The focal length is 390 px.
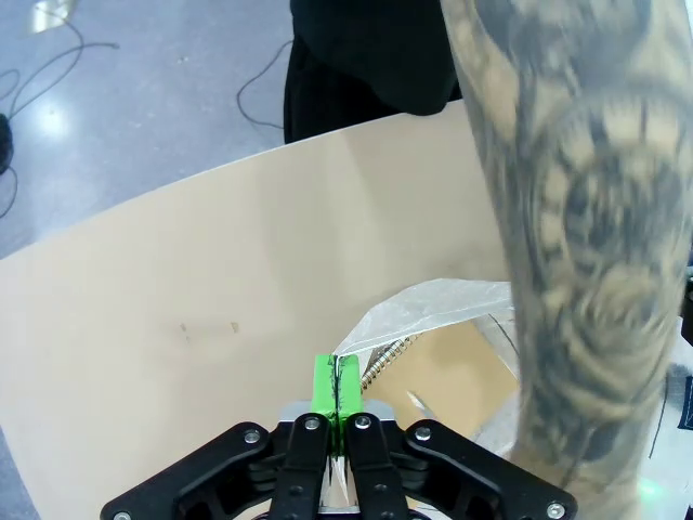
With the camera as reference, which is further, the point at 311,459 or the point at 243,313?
the point at 243,313

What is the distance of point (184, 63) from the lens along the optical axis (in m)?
1.486

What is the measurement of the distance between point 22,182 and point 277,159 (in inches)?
66.04

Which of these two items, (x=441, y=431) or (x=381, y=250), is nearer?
(x=441, y=431)

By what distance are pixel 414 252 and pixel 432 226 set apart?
0.034 meters

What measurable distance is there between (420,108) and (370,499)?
0.384 metres

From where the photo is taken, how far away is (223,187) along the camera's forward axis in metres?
0.320

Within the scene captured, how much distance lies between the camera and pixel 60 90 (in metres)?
1.386

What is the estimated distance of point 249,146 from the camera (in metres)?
1.436

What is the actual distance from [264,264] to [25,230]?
158.4cm

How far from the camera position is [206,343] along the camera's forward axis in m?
0.293

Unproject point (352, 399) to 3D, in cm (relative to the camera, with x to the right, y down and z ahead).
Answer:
(0.2, 4.3, 12.3)

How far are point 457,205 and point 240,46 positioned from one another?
1.599 m

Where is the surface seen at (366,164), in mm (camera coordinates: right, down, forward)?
(19, -95, 360)

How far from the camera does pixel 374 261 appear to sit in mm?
342

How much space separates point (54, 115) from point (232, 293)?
5.839 ft

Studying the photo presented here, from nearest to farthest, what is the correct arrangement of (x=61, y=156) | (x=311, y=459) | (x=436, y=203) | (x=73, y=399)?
(x=311, y=459)
(x=73, y=399)
(x=436, y=203)
(x=61, y=156)

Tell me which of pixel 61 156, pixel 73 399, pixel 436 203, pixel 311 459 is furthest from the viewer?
pixel 61 156

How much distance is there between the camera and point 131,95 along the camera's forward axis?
4.663ft

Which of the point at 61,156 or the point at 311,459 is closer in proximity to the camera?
the point at 311,459

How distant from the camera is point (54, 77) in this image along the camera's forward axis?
1395mm

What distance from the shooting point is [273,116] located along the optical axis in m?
1.480

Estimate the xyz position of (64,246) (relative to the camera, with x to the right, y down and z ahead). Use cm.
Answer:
(-24.0, -1.6, 27.6)
